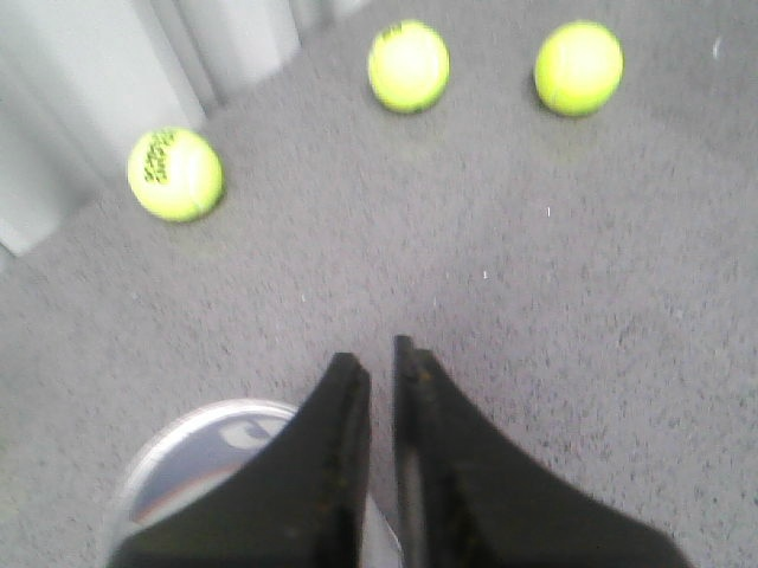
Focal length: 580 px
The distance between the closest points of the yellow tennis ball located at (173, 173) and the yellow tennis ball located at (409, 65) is 14.1 cm.
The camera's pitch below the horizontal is 61°.
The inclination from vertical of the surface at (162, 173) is 66°.
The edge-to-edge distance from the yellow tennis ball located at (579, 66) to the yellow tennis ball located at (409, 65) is 7.0 cm.
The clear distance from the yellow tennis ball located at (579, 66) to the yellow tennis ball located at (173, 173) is 26.4 cm.
